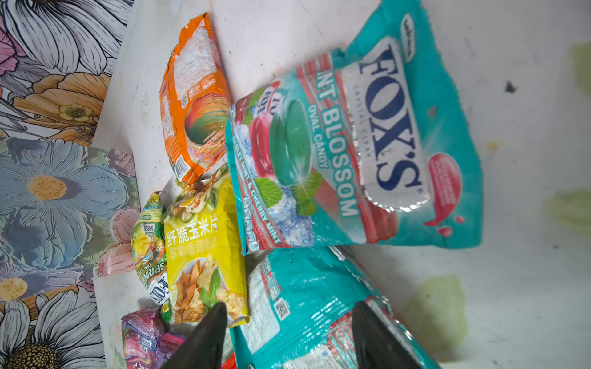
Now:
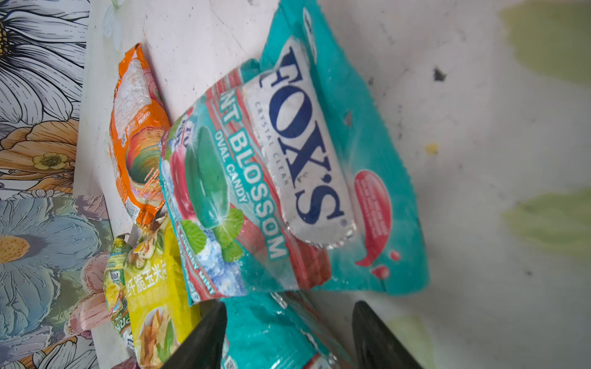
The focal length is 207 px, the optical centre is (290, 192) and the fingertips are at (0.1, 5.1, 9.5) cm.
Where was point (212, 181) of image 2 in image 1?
[297, 147]
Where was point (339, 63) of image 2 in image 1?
[435, 65]
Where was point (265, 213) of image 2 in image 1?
[343, 179]
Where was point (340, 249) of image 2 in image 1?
[410, 212]
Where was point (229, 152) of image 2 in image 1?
[320, 123]
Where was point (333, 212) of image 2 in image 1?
[411, 182]
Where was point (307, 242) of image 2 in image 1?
[378, 206]
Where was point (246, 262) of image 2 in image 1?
[318, 217]
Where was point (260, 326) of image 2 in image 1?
[318, 273]
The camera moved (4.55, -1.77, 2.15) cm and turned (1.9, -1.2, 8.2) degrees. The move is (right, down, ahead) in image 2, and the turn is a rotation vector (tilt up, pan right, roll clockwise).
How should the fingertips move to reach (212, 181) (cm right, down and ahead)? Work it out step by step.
Match in image 1: (297, 147)
Lens distortion: small
With the camera's turn undone = (297, 147) rotated by (-1.9, 1.2, -8.2) degrees = (295, 153)
Disparity in x = 295 - 212 = 83 px
Pixels from centre = 295 - 290 = 5 px
Depth = (focal length * move right - pixels from centre * move ahead) / disparity = (207 * 4.55 - 5 * 2.15) / 83 = (941.85 - 10.75) / 83 = 931.1 / 83 = 11.2 cm
Right of the camera = (x - centre x) * depth / focal length = (212 - 290) * 11.2 / 207 = -4.2 cm
Down from the camera = (y - centre y) * depth / focal length = (181 - 192) * 11.2 / 207 = -0.6 cm
From the fingertips = (right, down, depth) - fingertips = (-4.2, -0.6, 11.2) - (0.1, 5.1, 9.5) = (-4.3, -5.7, 1.7) cm
Is that point where the fingertips would close? no
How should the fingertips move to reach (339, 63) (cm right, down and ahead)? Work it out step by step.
Match in image 1: (435, 65)
Lens distortion: small
With the camera's turn undone = (435, 65) rotated by (-1.9, 1.2, -8.2) degrees = (419, 53)
Disparity in x = 419 - 339 = 80 px
Pixels from centre = 419 - 290 = 129 px
Depth = (focal length * move right - pixels from centre * move ahead) / disparity = (207 * 4.55 - 129 * 2.15) / 80 = (941.85 - 277.35) / 80 = 664.5 / 80 = 8.3 cm
Right of the camera: about 2.0 cm
Down from the camera: about -4.9 cm
From the fingertips = (right, down, depth) - fingertips = (2.0, -4.9, 8.3) - (0.1, 5.1, 9.5) = (1.9, -10.0, -1.2) cm
Is that point where the fingertips would close? no
